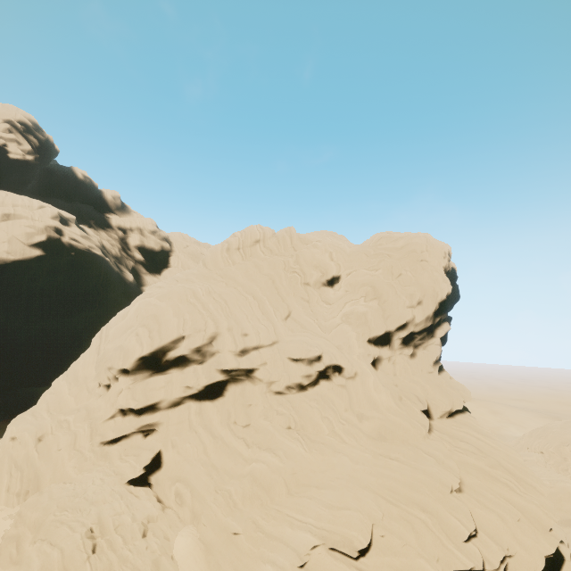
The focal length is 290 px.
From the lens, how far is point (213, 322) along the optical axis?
28.7m

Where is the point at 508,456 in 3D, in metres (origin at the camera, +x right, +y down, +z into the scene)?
(18.87, 14.43, 24.11)

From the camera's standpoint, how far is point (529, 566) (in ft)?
59.5

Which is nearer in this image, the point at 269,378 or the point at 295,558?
the point at 295,558

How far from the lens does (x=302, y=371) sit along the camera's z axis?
28.6 meters

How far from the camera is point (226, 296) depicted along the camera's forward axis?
1268 inches

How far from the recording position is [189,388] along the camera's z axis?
91.8ft

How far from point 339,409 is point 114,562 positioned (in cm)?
1926

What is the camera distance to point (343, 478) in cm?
2169

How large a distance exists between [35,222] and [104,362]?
43320 mm

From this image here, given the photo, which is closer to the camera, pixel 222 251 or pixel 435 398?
pixel 435 398

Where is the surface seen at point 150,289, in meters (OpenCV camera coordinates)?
(-16.60, 0.49, 35.06)

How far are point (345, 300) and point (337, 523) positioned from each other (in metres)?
20.0

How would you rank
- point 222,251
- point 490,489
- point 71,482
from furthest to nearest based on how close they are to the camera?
1. point 222,251
2. point 71,482
3. point 490,489

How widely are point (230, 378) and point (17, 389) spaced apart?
48.3 metres

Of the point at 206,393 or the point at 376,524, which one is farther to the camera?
the point at 206,393

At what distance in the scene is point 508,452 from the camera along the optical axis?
2442 cm

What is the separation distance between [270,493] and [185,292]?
66.6 ft

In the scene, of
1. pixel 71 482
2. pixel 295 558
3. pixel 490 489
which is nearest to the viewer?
pixel 295 558

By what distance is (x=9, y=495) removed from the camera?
26344mm

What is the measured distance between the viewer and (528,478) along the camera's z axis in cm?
2239

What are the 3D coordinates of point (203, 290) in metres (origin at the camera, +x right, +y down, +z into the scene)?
(-9.11, 0.55, 31.86)

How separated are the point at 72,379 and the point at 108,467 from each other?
13743 millimetres
